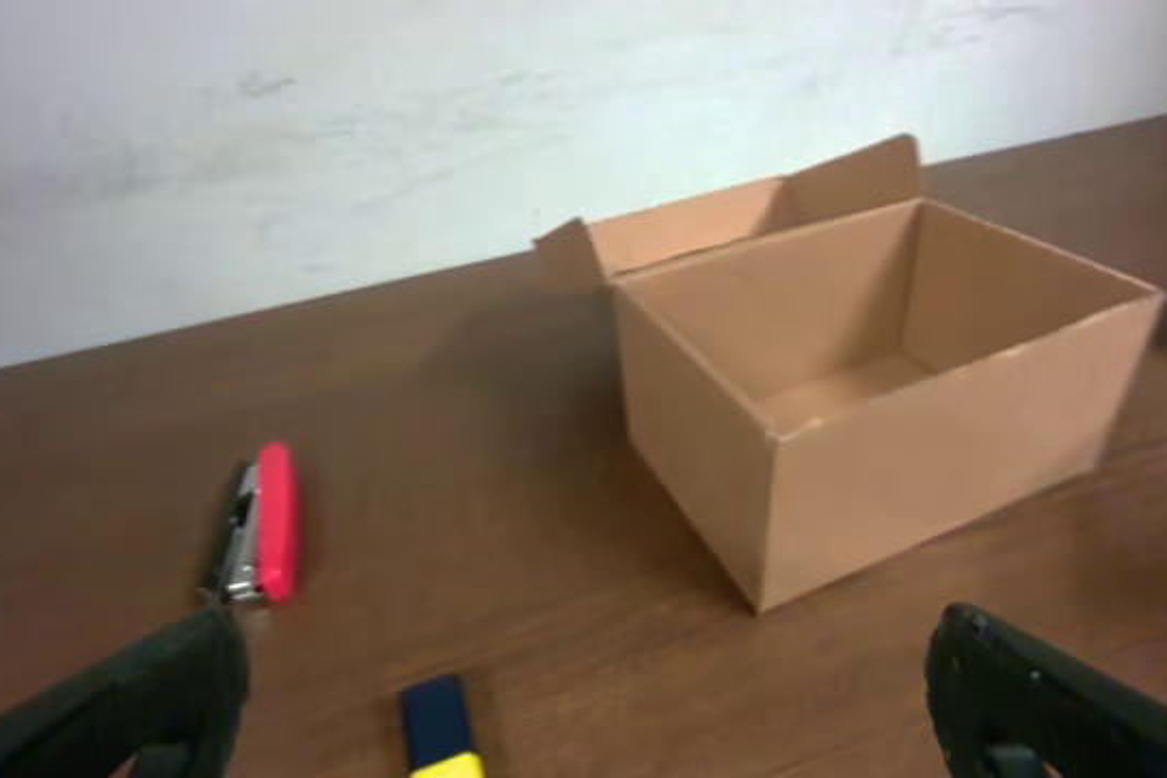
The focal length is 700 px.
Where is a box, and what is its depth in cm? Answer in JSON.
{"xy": [882, 353], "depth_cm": 44.0}
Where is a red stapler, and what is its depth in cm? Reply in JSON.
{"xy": [253, 562], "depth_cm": 33.4}
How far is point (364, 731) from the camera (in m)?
0.28
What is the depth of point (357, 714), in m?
0.28
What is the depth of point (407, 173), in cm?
57.7
